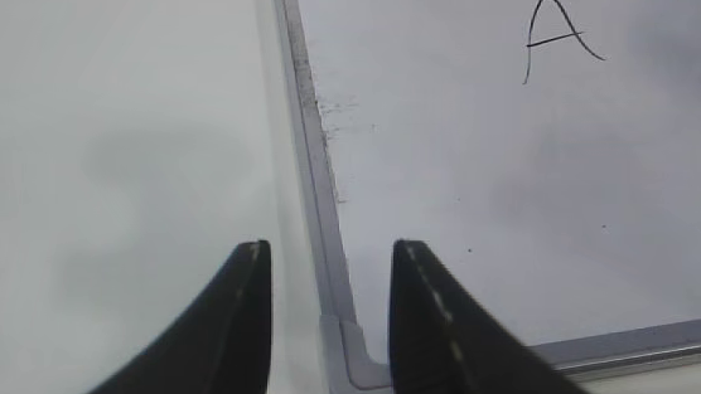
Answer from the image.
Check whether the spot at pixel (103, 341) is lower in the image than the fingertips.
Yes.
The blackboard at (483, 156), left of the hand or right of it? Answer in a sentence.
Relative to the gripper, the blackboard at (483, 156) is on the right.
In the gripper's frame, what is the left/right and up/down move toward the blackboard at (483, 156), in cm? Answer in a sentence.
The gripper should go 9.5 centimeters to the right and 8.1 centimeters down.
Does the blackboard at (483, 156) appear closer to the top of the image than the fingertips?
Yes.
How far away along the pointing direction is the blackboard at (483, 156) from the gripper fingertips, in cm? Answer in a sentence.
Measured along the approach axis, the fingertips are short of the blackboard at (483, 156) by 24.2 centimeters.
